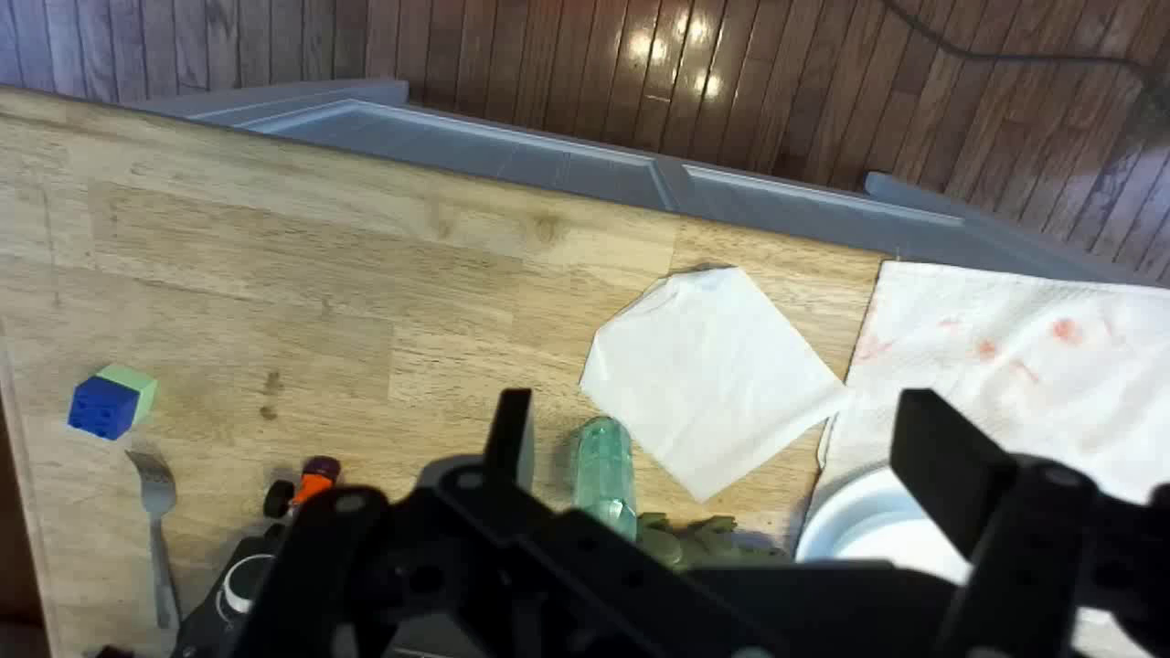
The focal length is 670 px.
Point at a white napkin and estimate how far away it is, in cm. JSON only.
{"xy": [713, 380], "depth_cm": 48.9}
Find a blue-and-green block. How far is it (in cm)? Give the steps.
Pixel: (115, 394)
Opposite edges: (98, 435), (124, 367)
Size in the image = √((124 - 98)² + (435 - 367)²) = 73 px
Real size ≈ 5.0 cm
Depth = focal length × real size / size in the image = 670 × 5.0 / 73 = 45.9 cm
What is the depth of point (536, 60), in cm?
127.3
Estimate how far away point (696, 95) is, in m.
1.30
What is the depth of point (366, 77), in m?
1.28
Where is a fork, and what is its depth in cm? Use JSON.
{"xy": [156, 478], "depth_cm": 51.8}
